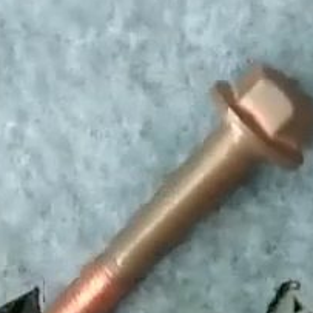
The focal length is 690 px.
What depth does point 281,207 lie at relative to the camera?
13.4 cm

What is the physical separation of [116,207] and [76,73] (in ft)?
0.091

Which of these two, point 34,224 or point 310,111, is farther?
point 34,224

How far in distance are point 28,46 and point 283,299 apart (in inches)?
2.67

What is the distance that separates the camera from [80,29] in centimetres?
13.4

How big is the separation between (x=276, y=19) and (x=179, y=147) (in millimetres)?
29

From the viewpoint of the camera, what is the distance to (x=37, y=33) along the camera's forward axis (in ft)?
0.447

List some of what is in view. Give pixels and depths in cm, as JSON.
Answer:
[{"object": "bolt", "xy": [180, 212], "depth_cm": 12.9}]

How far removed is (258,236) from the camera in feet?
0.447

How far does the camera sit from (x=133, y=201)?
0.457 feet

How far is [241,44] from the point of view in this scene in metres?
0.130

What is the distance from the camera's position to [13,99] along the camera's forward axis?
0.140 meters

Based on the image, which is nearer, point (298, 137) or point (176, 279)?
point (298, 137)

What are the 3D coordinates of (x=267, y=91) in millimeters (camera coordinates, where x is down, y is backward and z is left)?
(-10, -117, -18)

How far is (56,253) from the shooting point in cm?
14.5

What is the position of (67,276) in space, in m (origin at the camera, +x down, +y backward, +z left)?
(0.025, -0.145, 0.019)

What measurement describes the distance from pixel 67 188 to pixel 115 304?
26 mm
